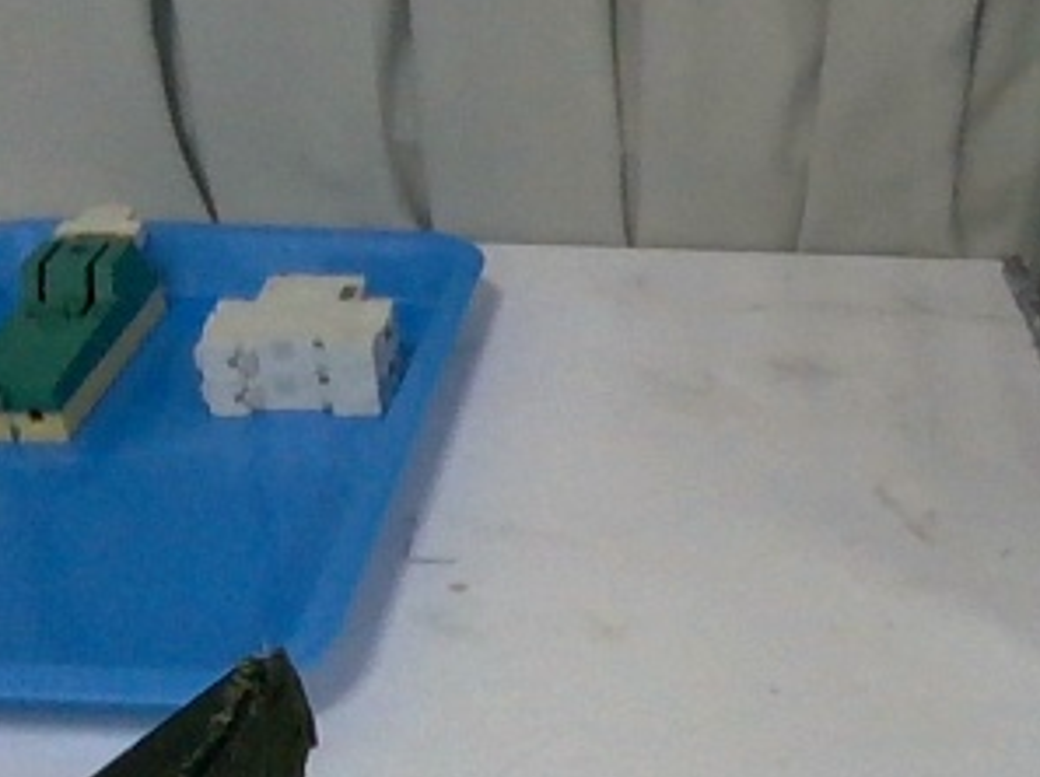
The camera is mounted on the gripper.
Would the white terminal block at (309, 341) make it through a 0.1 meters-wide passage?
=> yes
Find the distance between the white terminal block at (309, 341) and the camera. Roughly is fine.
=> Close to 59 centimeters.
